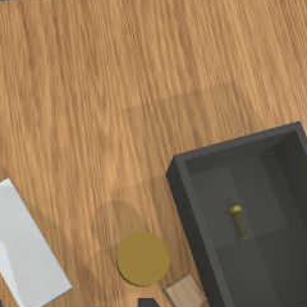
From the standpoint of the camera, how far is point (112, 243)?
0.38 meters

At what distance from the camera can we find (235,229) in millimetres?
388

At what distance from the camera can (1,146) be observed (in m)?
0.39

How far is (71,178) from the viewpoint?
0.39 metres

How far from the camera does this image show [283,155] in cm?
39.8

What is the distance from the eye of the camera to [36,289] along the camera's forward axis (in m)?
0.34

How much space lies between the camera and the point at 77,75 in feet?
1.38
